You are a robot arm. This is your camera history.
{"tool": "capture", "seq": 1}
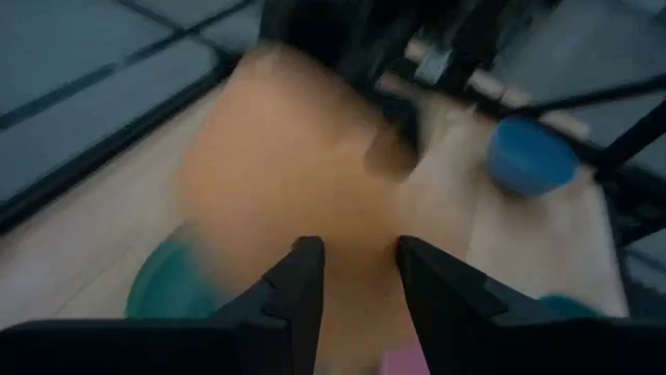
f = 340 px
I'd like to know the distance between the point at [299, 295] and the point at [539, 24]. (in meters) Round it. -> 4.5
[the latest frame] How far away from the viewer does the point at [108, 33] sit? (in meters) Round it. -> 1.7
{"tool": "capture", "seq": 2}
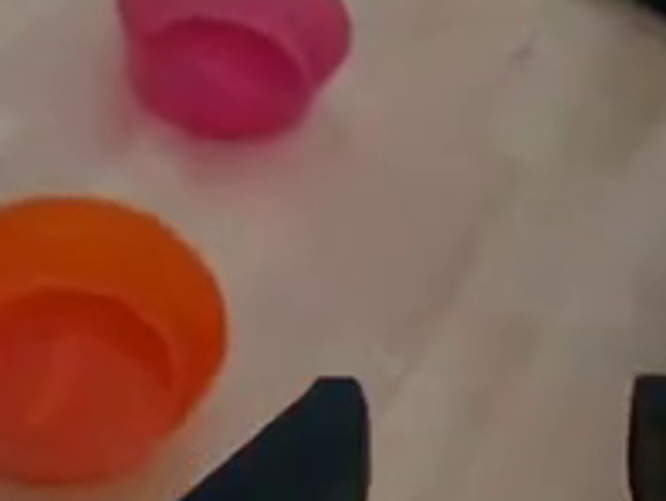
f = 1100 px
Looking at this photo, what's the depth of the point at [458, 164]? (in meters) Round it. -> 0.6
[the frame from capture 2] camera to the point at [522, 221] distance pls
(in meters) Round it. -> 0.6
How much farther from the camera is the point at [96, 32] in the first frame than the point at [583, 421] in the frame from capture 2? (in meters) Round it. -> 1.2
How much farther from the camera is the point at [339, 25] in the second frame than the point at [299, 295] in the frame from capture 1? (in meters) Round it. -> 0.5
